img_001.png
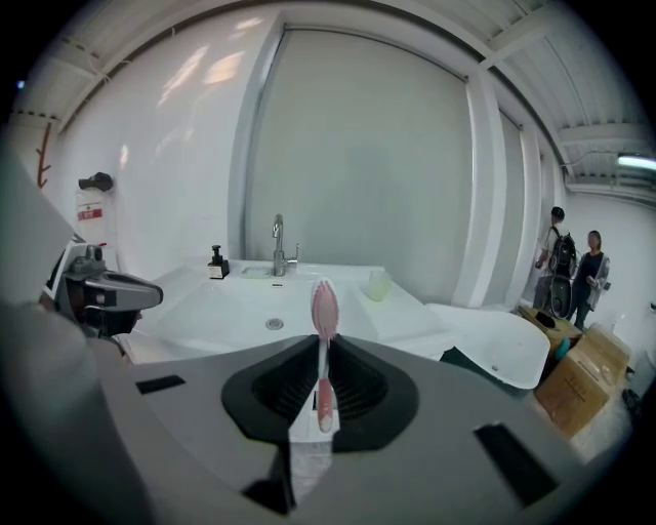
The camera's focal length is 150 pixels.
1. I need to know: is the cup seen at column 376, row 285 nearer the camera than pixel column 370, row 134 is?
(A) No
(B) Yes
(B) Yes
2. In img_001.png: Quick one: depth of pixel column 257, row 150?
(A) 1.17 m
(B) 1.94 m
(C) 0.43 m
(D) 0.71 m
(D) 0.71 m
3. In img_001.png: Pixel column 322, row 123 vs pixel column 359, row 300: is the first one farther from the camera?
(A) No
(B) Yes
(B) Yes
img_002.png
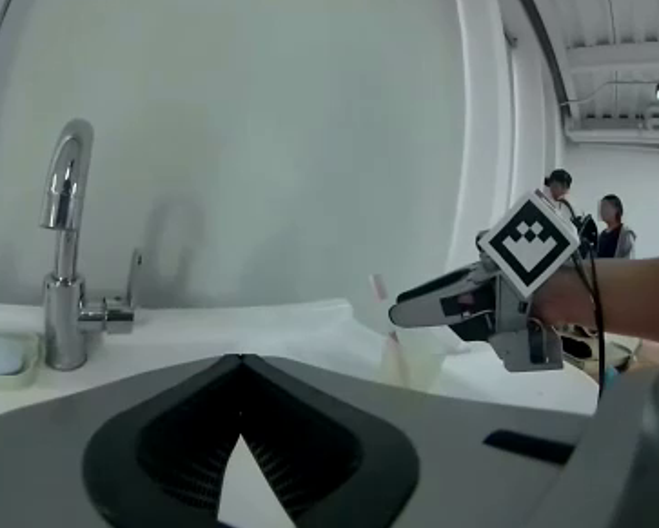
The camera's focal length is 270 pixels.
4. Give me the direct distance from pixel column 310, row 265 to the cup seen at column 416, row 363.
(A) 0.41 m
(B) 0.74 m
(A) 0.41 m
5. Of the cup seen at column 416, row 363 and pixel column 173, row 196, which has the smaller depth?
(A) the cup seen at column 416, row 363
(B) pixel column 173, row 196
(A) the cup seen at column 416, row 363
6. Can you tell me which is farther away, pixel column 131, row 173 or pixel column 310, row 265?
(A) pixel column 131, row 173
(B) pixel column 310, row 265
(B) pixel column 310, row 265
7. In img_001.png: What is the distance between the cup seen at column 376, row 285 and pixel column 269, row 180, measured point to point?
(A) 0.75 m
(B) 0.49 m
(A) 0.75 m
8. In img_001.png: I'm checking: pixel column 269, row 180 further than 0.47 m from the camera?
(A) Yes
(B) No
(A) Yes
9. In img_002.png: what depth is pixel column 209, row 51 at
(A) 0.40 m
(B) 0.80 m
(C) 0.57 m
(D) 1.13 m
(A) 0.40 m
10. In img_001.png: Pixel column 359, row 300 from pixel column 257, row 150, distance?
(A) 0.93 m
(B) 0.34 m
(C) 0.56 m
(A) 0.93 m
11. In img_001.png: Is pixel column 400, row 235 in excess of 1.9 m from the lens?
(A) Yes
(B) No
(B) No
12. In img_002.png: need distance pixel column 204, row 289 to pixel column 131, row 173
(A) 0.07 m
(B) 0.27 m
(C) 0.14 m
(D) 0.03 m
(B) 0.27 m
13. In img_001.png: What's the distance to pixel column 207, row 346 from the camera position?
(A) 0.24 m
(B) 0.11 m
(A) 0.24 m
